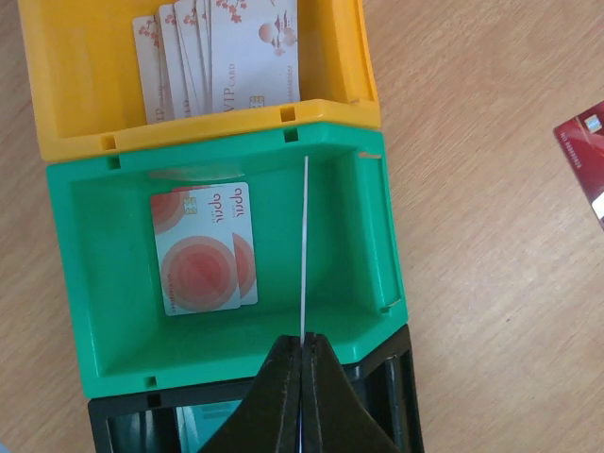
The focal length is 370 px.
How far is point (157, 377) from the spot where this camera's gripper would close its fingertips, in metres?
0.12

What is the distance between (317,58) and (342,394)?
0.22 m

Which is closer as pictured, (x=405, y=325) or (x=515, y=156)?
(x=405, y=325)

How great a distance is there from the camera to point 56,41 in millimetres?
184

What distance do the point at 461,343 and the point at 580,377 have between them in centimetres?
9.1

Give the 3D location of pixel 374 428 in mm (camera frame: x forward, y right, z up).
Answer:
(55, 11, -31)

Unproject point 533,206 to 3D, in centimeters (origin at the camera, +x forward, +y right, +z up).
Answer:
(25.9, 16.6, 1.2)

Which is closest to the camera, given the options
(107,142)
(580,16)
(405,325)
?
(107,142)

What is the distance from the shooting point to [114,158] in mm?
184

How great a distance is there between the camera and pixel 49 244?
0.858 ft

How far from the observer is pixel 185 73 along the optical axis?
0.24 metres

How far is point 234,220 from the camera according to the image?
0.26 metres

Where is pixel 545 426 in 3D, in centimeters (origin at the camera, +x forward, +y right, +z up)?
(26.7, 18.0, -14.8)

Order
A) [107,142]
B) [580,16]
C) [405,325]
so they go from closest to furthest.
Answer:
[107,142] → [405,325] → [580,16]

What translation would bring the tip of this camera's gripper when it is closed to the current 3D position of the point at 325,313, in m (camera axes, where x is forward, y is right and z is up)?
(0.142, 0.016, -0.024)

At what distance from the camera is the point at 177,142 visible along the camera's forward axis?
18.1cm

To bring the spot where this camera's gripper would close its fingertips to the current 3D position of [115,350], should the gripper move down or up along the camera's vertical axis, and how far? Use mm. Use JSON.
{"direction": "down", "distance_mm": 34}

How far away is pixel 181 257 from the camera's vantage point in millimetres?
257

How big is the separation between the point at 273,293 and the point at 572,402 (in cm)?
23.2

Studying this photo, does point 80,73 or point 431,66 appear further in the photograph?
point 431,66

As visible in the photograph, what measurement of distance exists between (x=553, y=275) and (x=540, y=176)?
7.1cm

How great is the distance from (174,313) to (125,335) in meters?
0.05

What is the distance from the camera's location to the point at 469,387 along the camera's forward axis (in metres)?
0.27

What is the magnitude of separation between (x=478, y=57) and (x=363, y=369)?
0.22 metres

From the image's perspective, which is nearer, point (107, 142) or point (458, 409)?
point (107, 142)

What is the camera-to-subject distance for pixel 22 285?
26.3cm

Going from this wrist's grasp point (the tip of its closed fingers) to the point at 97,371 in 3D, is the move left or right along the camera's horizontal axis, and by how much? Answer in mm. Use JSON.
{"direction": "left", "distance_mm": 102}
